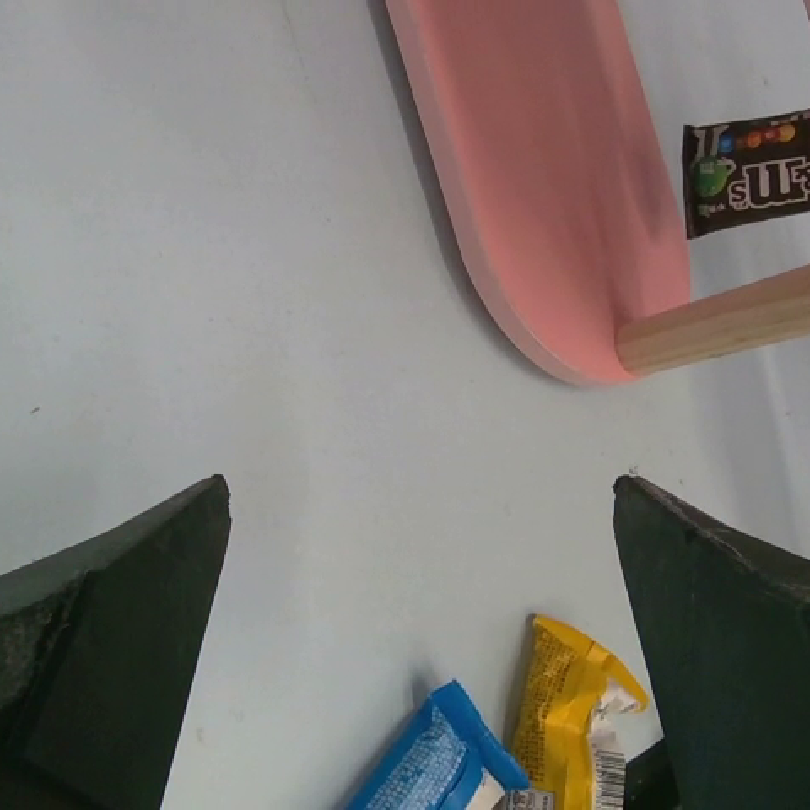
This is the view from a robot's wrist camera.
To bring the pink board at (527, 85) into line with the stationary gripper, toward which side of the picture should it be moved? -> left
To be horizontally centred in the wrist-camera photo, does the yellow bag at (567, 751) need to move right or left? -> left
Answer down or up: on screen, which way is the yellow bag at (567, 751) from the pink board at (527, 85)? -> down
